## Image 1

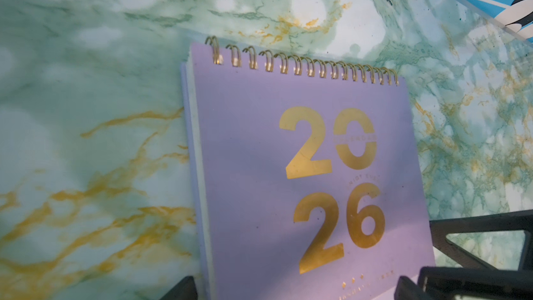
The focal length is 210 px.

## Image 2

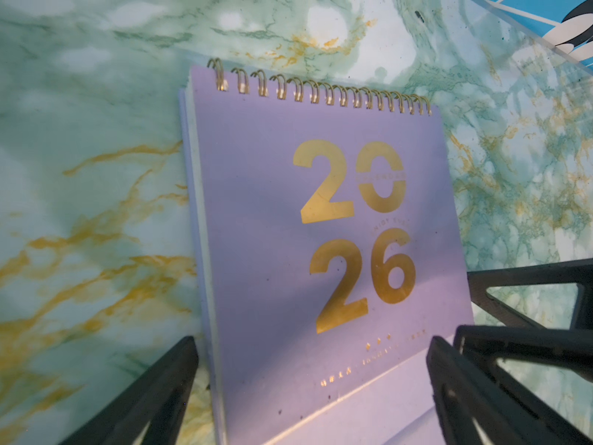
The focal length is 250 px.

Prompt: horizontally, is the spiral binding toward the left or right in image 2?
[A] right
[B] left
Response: A

